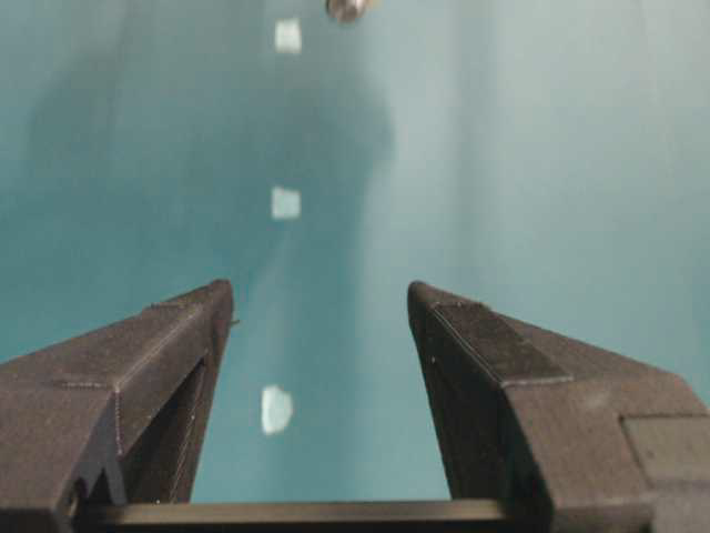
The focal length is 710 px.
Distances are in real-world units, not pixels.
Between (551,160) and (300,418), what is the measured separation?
0.537ft

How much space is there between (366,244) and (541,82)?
122mm

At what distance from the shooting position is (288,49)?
0.33 metres

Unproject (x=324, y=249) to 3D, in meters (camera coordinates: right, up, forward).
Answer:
(-0.007, 0.006, 0.299)

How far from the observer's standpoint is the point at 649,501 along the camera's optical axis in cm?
6.7

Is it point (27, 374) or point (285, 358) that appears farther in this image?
point (285, 358)

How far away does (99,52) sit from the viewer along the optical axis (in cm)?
31.8

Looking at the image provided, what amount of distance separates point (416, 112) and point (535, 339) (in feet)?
0.79

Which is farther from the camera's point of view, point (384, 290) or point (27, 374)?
point (384, 290)

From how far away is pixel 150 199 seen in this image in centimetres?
29.9

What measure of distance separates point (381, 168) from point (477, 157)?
4.5 cm

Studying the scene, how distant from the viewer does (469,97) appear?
0.33 meters

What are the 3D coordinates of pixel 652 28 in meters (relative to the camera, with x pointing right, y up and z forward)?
(0.156, 0.117, 0.351)

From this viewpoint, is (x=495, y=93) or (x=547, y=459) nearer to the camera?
(x=547, y=459)

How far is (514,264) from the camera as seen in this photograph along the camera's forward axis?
305mm

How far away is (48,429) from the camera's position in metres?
0.08

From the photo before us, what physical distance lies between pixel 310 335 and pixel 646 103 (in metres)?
0.20

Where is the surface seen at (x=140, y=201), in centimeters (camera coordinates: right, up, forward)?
(-8.5, 2.6, 29.8)

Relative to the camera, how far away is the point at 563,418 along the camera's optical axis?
0.08 metres

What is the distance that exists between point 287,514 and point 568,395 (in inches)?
1.35

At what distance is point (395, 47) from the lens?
0.34 m
